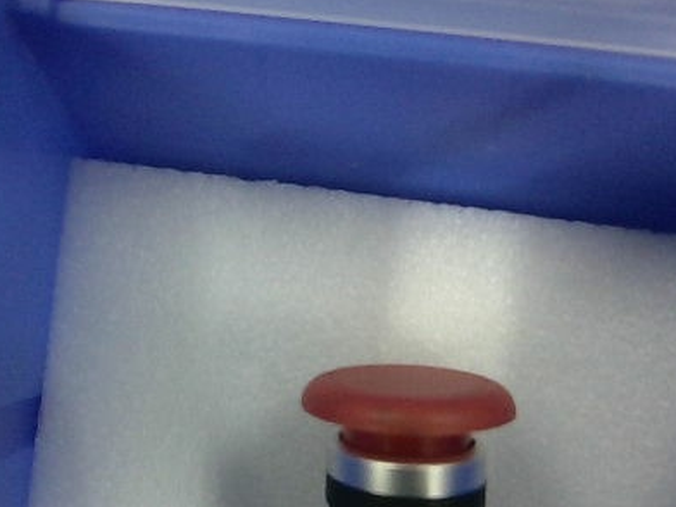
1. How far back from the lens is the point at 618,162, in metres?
About 0.153 m from the camera.
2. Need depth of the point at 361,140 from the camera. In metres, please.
About 0.156 m from the camera.
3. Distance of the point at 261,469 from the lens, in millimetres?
Somewhere near 169 mm.
